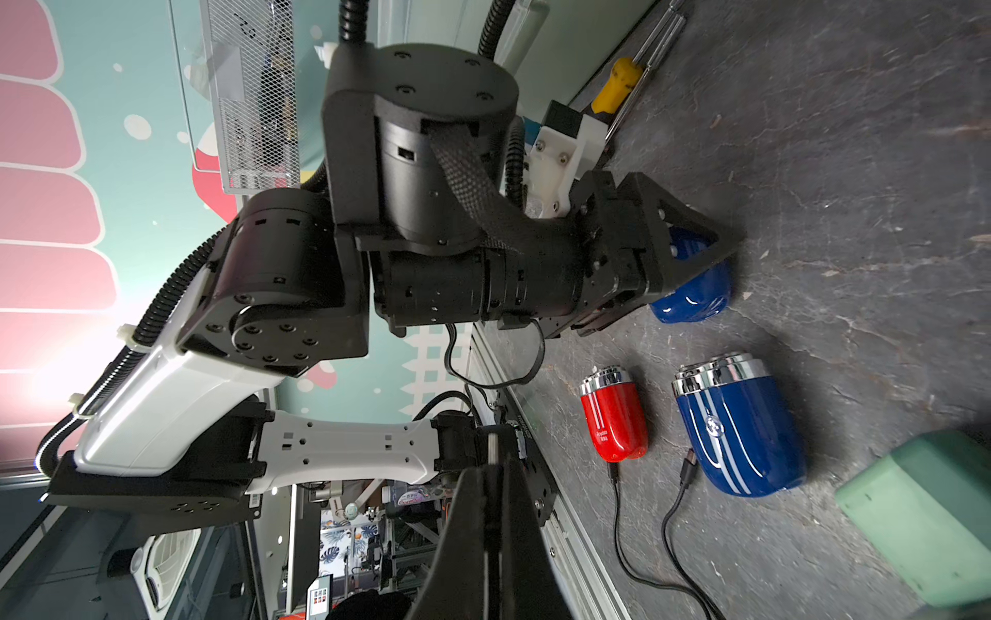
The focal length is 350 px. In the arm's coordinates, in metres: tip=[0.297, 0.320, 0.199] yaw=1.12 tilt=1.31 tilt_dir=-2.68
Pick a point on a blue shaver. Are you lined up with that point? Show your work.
Blue shaver: at (734, 412)
Where the gripper would land if it went straight down: (891, 448)
Offset right in the picture ≈ -0.046 m
Offset up in the picture ≈ 0.011 m
Picture right, in the arm's axes = (cos(yaw), sin(yaw)) = (cos(1.12), sin(1.12)) = (0.436, 0.900)
Picture up, in the arm's axes = (-sin(yaw), cos(yaw)) = (-0.900, 0.436)
Move = offset right × picture right + offset up × picture up = -0.046 × (0.436, 0.900) + 0.011 × (-0.900, 0.436) = (-0.030, -0.037) m
Goal = tip + move = (0.297, 0.320) + (-0.030, -0.037) = (0.267, 0.283) m
Length of the move = √((-0.030)² + (-0.037)²) = 0.048 m
Lined up (within 0.02 m)? 0.048 ≥ 0.02, so no
